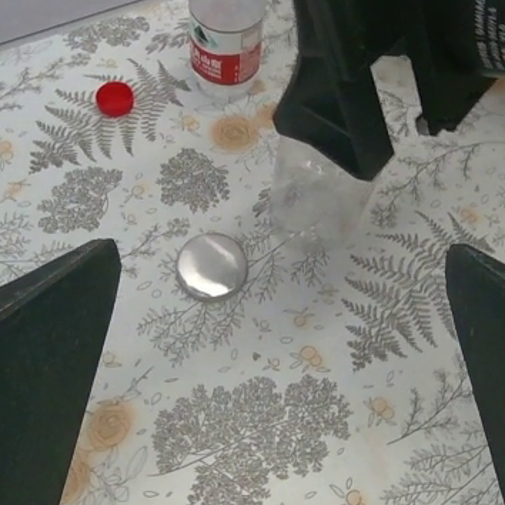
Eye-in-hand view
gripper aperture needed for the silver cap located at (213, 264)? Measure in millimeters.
52mm
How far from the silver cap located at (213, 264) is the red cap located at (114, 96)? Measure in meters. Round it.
0.18m
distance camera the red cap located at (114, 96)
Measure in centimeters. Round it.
49cm
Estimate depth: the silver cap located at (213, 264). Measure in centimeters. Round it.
42cm
